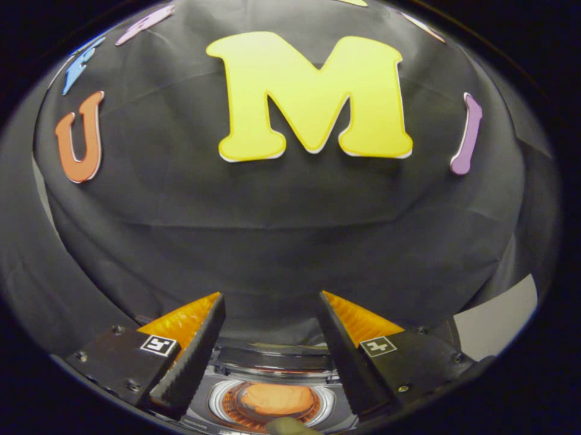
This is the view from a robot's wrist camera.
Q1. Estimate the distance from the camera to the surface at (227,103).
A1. Around 27.5 cm.

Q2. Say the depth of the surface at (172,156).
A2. Around 32.5 cm.

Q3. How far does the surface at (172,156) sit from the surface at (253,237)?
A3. Around 27.6 cm.

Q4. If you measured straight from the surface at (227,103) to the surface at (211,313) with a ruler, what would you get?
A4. Around 35.6 cm.

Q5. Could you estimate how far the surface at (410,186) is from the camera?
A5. Around 38.0 cm.

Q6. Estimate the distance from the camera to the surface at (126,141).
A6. Around 28.7 cm.

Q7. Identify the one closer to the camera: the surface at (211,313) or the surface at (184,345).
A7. The surface at (184,345).

